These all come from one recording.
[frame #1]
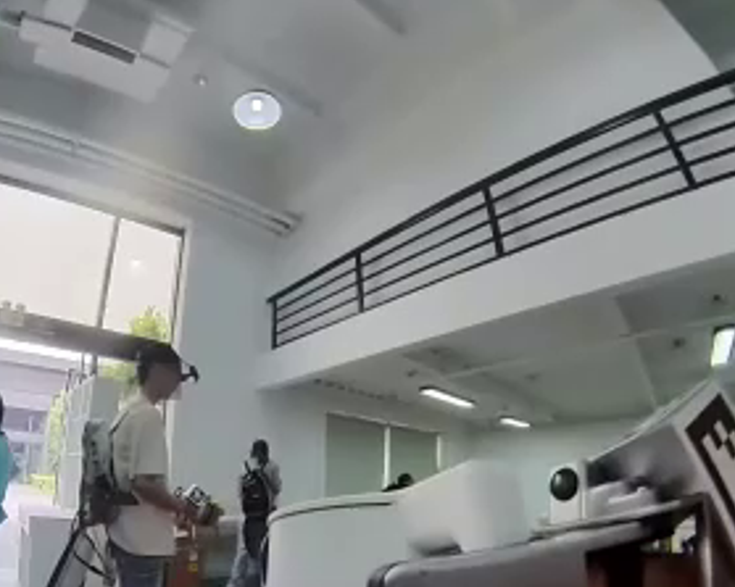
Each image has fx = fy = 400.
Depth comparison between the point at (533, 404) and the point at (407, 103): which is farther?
The point at (533, 404)
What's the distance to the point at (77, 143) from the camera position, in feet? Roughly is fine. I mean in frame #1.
11 ft
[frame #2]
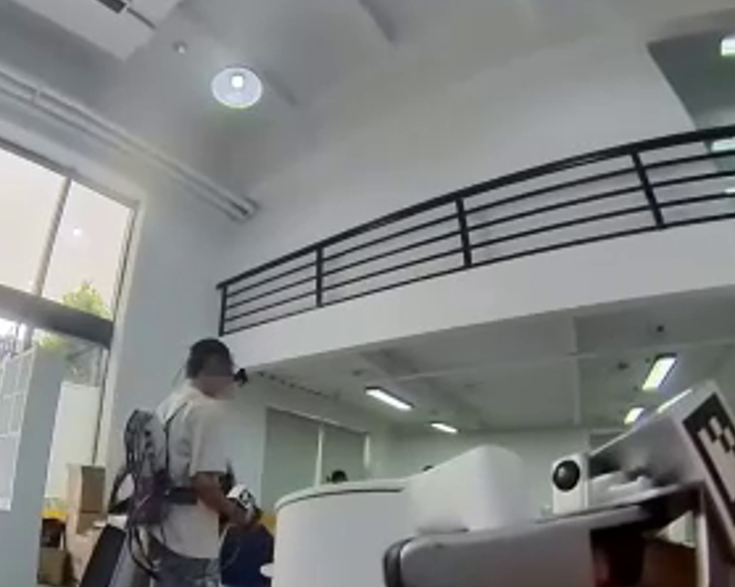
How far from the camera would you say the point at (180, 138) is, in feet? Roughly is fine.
14 ft
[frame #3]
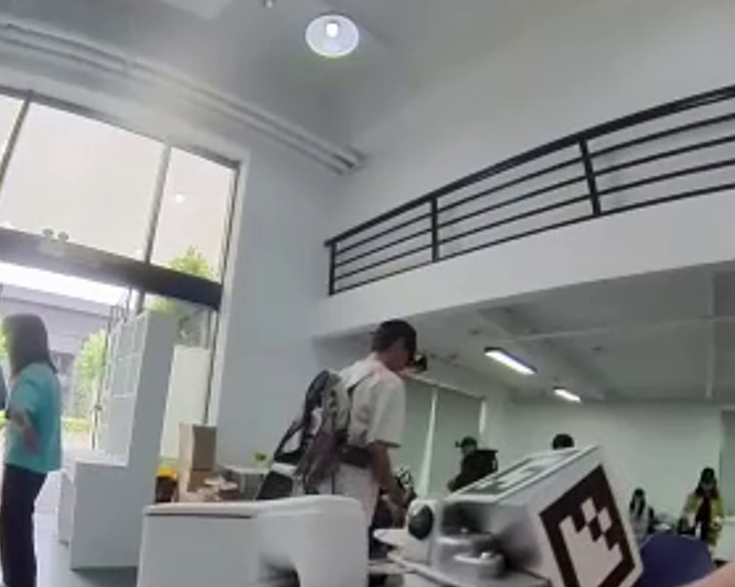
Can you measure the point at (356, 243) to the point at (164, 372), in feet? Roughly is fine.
9 ft
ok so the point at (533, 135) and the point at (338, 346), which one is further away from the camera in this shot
The point at (338, 346)
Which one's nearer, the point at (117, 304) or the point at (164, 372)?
The point at (164, 372)
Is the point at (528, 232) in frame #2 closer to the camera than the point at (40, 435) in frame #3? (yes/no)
No
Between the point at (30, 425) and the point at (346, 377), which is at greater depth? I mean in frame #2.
The point at (346, 377)
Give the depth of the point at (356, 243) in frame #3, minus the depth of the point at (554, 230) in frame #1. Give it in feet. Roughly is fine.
5 ft
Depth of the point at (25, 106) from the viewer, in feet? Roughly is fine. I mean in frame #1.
10 ft
